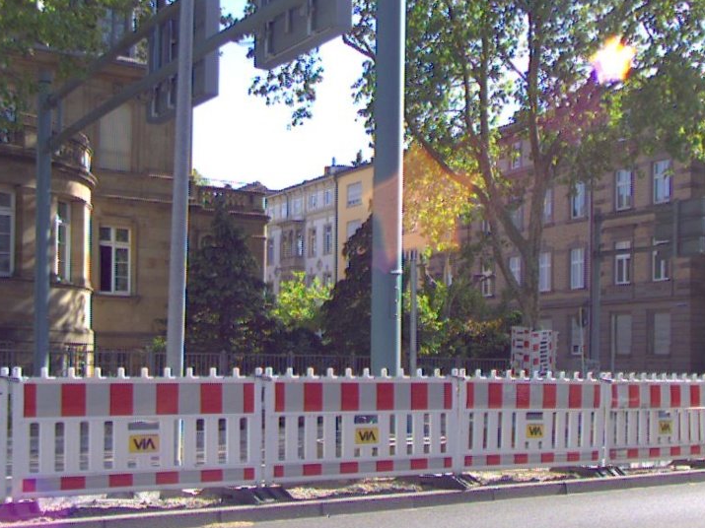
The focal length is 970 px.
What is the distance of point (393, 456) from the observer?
9153 mm

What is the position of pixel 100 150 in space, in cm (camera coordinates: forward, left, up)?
(3231, 851, 368)

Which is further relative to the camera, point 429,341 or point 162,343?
point 429,341

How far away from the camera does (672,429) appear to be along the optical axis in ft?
38.7

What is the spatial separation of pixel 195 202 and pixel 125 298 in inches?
167

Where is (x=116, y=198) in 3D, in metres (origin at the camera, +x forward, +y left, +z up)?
(32.22, 7.94, 2.12)

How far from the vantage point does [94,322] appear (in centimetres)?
3138

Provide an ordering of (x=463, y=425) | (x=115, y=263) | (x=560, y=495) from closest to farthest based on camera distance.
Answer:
(x=560, y=495)
(x=463, y=425)
(x=115, y=263)

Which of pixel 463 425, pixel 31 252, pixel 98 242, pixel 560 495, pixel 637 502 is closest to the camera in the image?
pixel 637 502

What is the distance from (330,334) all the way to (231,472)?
22821 millimetres

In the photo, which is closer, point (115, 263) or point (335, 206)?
point (115, 263)

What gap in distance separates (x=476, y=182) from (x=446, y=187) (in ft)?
18.4

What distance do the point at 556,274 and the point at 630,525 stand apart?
48.3 meters

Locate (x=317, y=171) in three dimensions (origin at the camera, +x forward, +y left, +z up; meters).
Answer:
(77.53, 2.92, 6.95)

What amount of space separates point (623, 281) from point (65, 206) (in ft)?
105

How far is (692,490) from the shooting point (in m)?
10.1

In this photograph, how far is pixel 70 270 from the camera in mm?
27964

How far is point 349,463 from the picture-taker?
350 inches

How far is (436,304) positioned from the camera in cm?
3846

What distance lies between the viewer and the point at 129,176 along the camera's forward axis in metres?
32.6

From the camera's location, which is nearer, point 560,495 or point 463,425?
point 560,495

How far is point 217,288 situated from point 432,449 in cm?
1823

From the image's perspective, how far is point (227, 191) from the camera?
35595 millimetres
